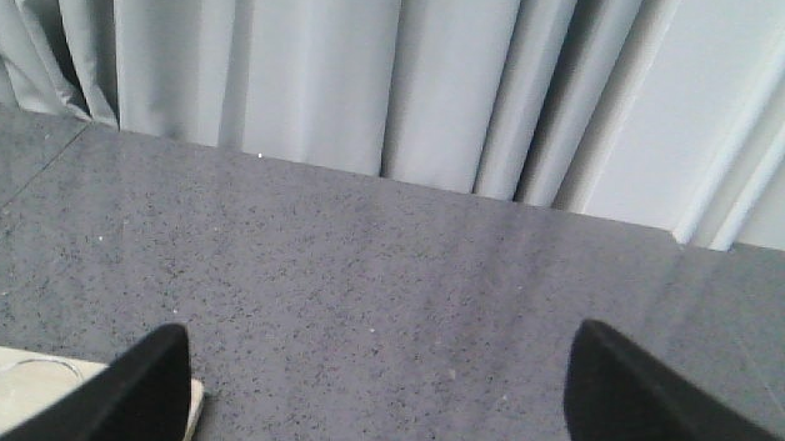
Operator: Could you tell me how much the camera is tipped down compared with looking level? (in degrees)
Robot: 33
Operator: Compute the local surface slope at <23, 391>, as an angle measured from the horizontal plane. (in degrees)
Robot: 1
